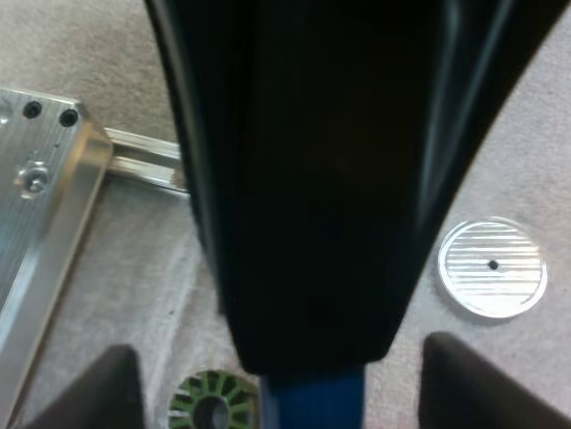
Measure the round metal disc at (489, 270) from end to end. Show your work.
Physical span ≈ 4.7 cm
Endpoints: (458, 302), (526, 234)
Span in pixels = √((526 - 458)² + (302 - 234)²) = 96 px
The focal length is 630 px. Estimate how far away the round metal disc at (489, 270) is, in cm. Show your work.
Depth = focal length · physical span / span in pixels = 630 · 4.7 / 96 = 30.8 cm
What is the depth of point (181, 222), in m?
0.365
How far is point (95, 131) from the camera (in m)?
0.343
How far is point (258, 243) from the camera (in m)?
0.077
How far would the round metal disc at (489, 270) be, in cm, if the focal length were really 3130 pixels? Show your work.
Depth = focal length · physical span / span in pixels = 3130 · 4.7 / 96 = 153.2 cm
